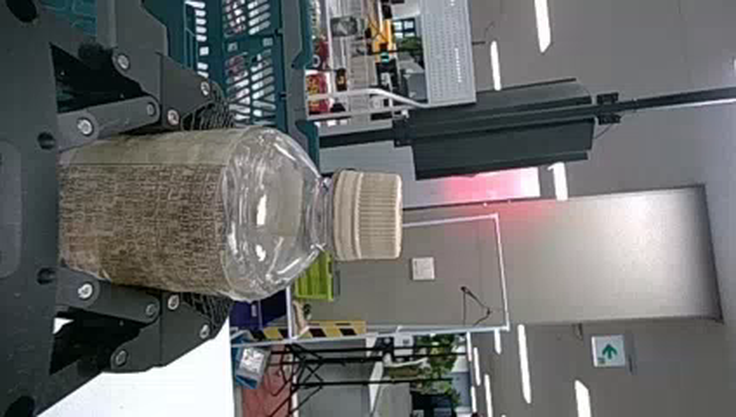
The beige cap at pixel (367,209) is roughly 0.024 m across.
